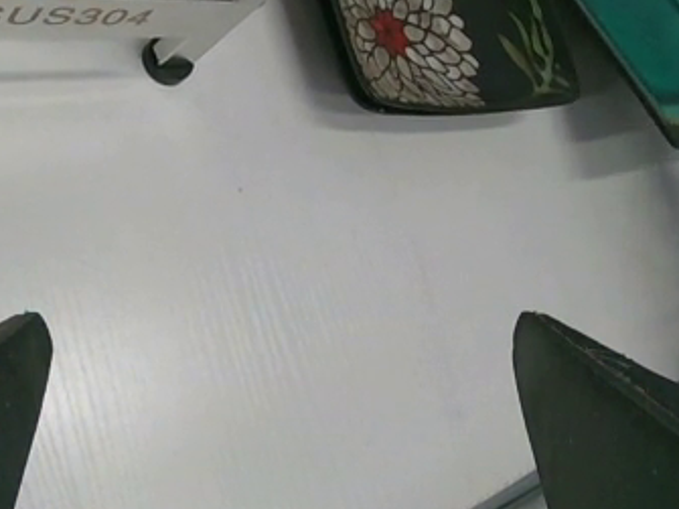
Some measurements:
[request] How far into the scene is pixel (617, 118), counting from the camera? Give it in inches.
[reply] 23.8 in
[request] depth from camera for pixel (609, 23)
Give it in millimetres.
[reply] 563 mm
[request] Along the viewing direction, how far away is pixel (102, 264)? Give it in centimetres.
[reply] 31.9 cm
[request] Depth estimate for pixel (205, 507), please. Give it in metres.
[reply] 0.326 m
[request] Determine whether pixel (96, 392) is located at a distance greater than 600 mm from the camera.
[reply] nope
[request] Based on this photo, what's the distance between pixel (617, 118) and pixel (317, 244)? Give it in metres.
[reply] 0.317 m
